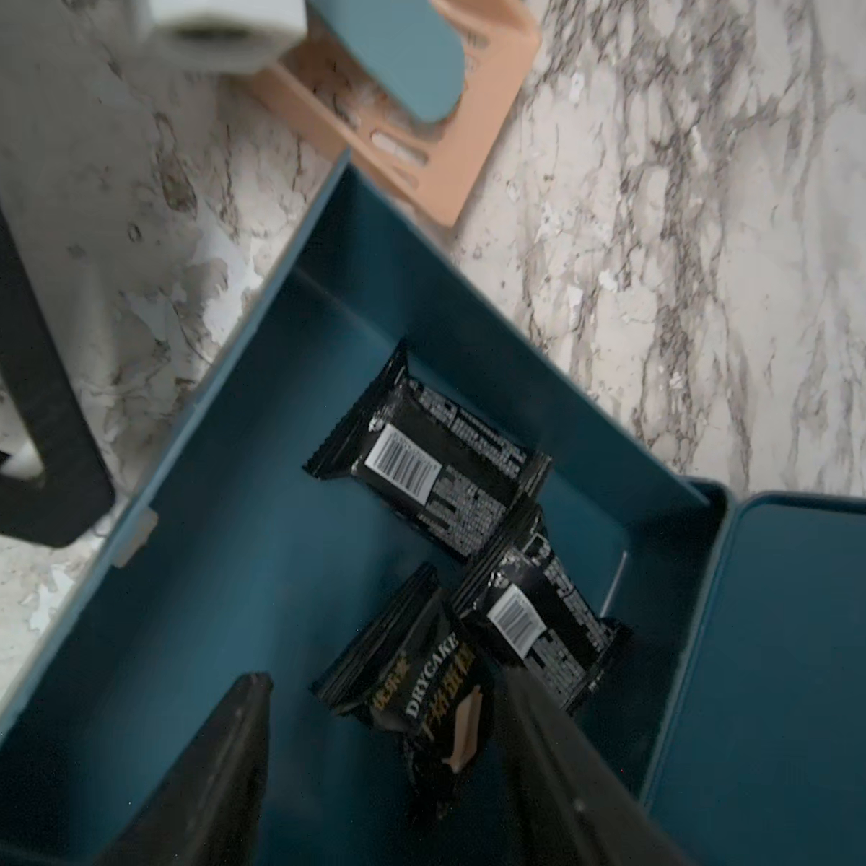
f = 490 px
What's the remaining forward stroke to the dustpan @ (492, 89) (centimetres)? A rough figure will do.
Only counting the approach direction, the dustpan @ (492, 89) is forward of the fingertip plane by 15 centimetres.

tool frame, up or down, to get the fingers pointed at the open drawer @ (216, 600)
To aim directly at the open drawer @ (216, 600), the end effector must shift, in its own frame, down.

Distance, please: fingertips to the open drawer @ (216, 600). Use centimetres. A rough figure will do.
Measured from the fingertips, the open drawer @ (216, 600) is 8 centimetres away.

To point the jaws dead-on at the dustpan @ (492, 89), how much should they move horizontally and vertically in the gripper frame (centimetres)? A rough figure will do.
In the end effector's frame, pointing the fingers straight at the dustpan @ (492, 89) calls for a shift of 4 centimetres to the right and 11 centimetres up.

